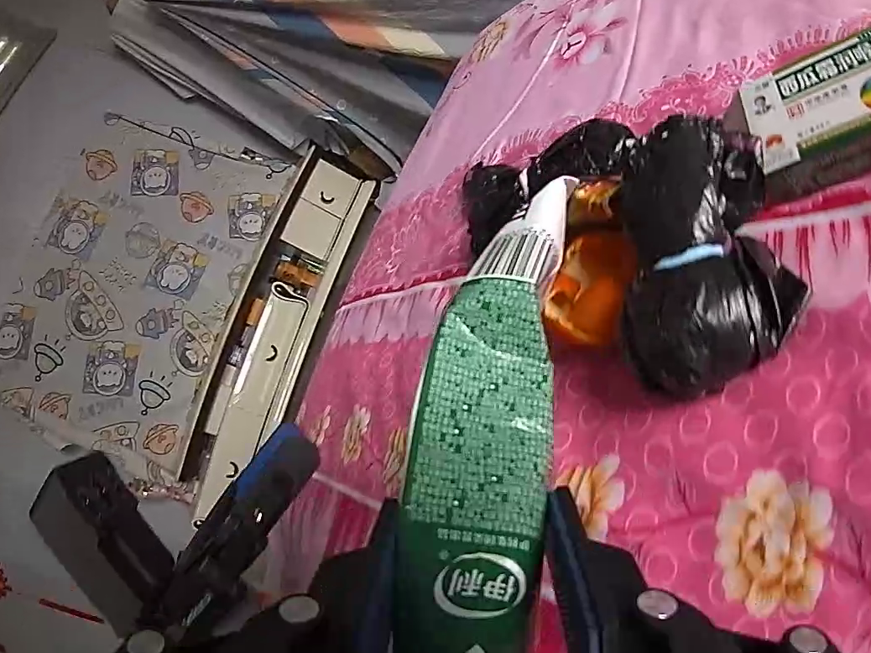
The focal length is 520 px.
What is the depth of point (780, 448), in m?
0.17
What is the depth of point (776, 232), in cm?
20.0
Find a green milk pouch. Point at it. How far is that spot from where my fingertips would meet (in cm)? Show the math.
Where the fingertips would meet: pixel (478, 524), depth ≈ 12.9 cm
Green milk pouch: pixel (480, 450), depth ≈ 11.8 cm
Forward = object depth - fingertip depth = 11.8 - 12.9 = -1.1 cm
Right of the fingertips ≈ 0.0 cm
Down from the fingertips ≈ -2.1 cm
Total distance = √(forward² + right² + down²) = √((-1.1)² + 0.0² + (-2.1)²) = 2.4 cm
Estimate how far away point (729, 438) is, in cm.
18.8
